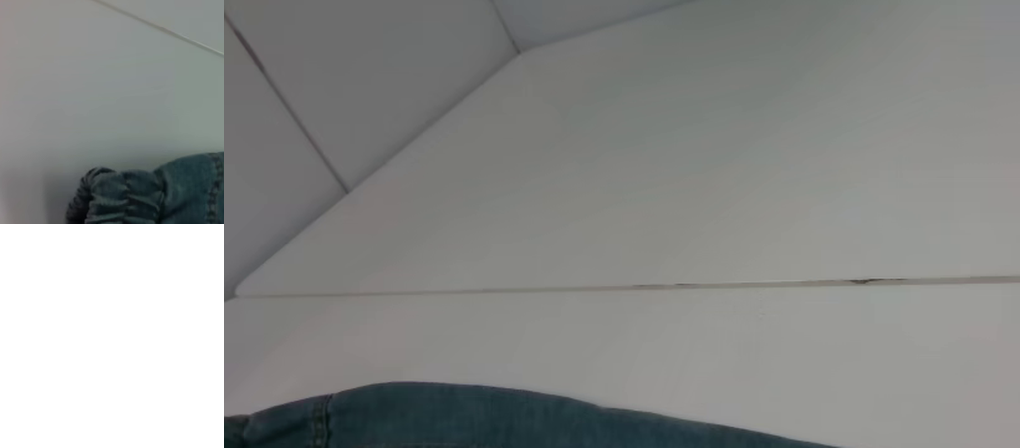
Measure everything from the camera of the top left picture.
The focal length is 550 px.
more remote of the spot at pixel <115, 41> and the spot at pixel <178, 179>: the spot at pixel <115, 41>
distance camera to the spot at pixel <34, 65>: 303 millimetres
the spot at pixel <110, 68> z-depth: 336 millimetres
the spot at pixel <145, 166> range from camera: 300 millimetres
distance from the spot at pixel <23, 209> to the spot at pixel <178, 179>: 78 millimetres
